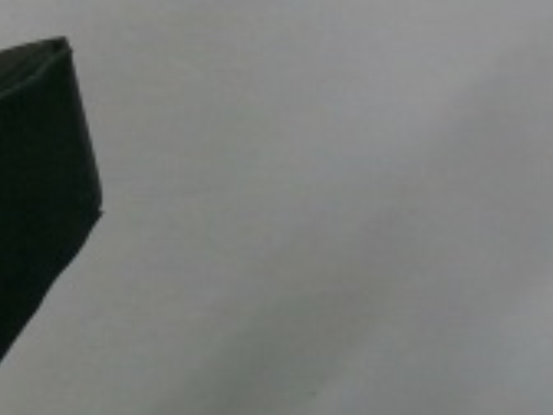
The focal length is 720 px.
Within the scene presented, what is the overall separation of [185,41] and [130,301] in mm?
65

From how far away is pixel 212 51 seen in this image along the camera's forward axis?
7.19 inches

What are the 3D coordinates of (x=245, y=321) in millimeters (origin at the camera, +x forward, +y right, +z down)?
(160, -6, 24)

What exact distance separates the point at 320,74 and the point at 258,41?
19 millimetres

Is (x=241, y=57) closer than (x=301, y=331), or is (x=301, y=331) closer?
(x=301, y=331)

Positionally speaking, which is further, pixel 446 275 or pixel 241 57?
pixel 241 57

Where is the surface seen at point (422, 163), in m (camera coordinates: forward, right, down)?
(0.167, 0.035, -0.010)

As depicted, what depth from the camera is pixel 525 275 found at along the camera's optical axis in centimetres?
15.6

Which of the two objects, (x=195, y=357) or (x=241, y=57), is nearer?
(x=195, y=357)

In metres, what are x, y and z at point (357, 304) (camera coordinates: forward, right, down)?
(0.158, 0.018, 0.021)

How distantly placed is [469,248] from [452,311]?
0.048 feet

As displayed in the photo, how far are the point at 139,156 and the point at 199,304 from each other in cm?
3.9

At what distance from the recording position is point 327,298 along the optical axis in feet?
0.523

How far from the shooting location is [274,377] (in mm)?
156

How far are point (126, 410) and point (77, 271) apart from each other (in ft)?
0.105

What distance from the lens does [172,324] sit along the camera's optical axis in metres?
0.162

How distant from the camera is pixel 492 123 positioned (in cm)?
16.8

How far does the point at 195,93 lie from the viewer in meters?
0.179

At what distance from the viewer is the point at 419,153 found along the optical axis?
0.550ft

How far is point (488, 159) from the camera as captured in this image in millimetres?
165

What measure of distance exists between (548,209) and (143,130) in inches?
3.84
